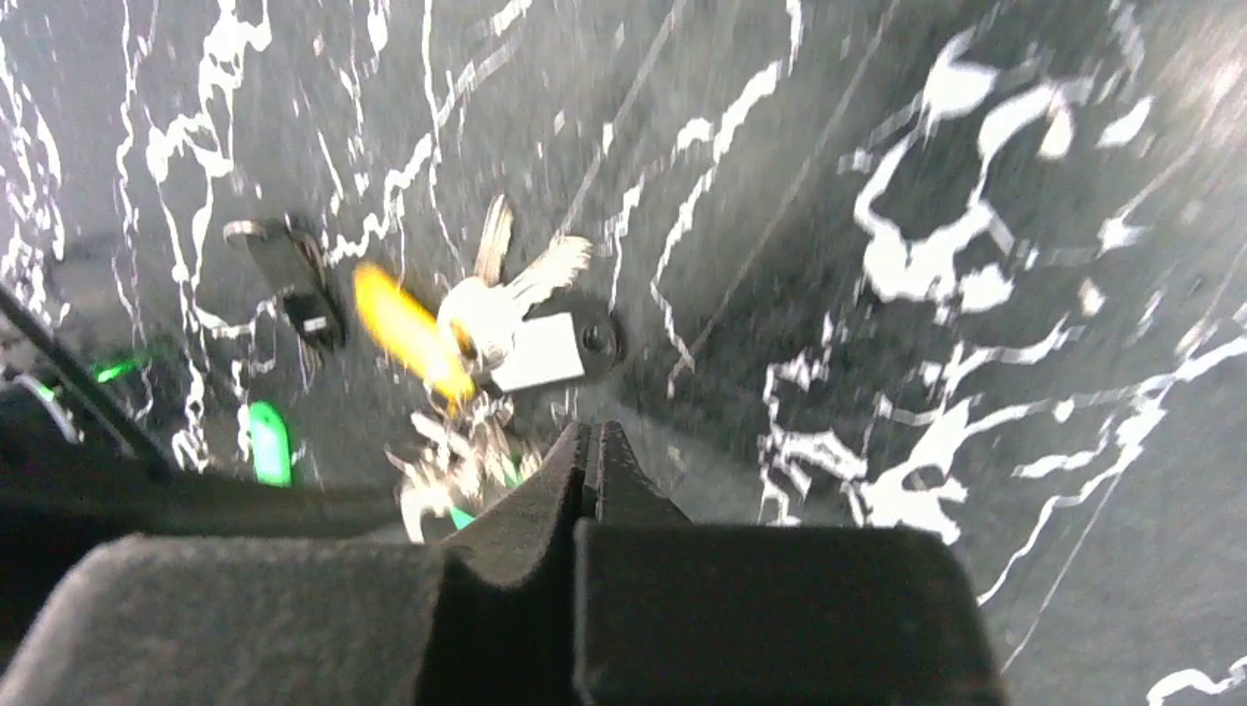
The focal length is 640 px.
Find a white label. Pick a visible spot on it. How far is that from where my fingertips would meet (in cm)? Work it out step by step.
Where the fingertips would meet: pixel (590, 435), depth ≈ 14.9 cm
White label: pixel (543, 361), depth ≈ 17.1 cm
Forward = object depth − fingertip depth = 17.1 − 14.9 = 2.2 cm
Right of the fingertips ≈ -1.4 cm
Down from the fingertips ≈ -1.7 cm
Straight-line distance = √(forward² + right² + down²) = √(2.2² + (-1.4)² + (-1.7)²) = 3.1 cm
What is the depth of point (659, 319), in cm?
14.7
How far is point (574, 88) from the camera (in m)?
0.14
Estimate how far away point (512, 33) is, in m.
0.14
